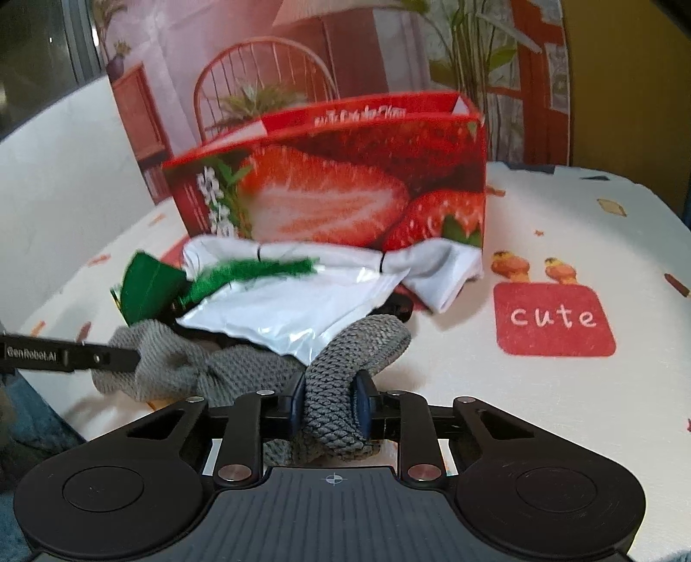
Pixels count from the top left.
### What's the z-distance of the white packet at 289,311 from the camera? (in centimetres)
roughly 22 cm

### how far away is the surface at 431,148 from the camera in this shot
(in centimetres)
roughly 20 cm

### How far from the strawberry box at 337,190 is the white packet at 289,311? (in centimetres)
roughly 11 cm

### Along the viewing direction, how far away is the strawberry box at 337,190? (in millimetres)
roughly 251 mm

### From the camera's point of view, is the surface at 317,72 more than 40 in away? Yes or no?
no

